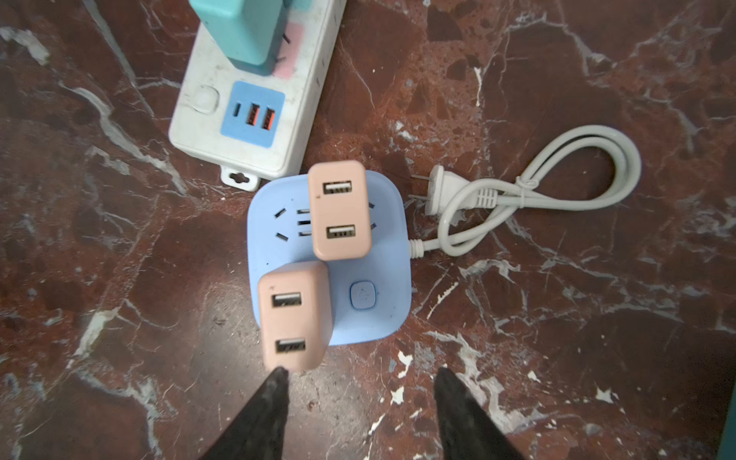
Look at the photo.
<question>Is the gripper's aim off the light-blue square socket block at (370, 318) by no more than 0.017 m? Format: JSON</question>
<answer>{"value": false}</answer>
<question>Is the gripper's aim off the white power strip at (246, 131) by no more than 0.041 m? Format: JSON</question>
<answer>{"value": false}</answer>
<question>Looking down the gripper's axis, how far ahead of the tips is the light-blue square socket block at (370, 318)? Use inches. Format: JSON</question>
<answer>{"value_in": 2.2}</answer>
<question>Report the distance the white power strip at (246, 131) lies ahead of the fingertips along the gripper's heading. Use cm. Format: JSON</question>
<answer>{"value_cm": 10.9}</answer>
